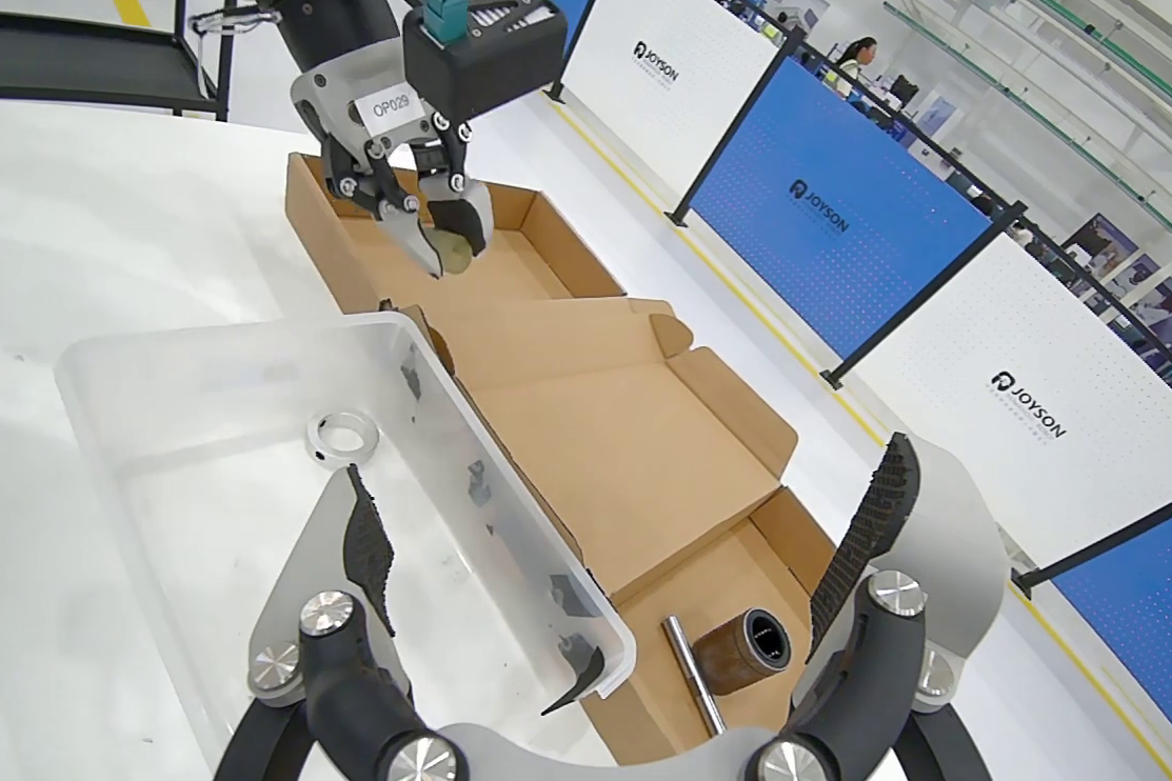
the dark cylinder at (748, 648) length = 7.5 centimetres.
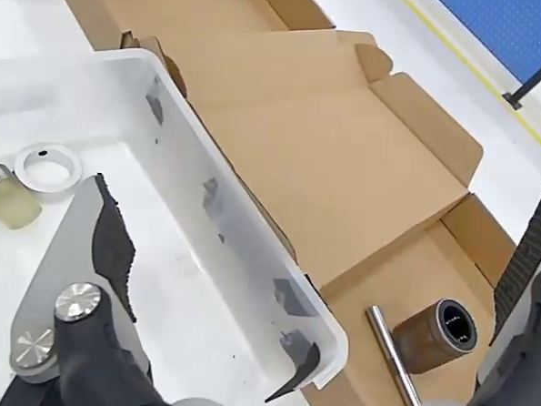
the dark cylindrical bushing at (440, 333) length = 7.5 centimetres.
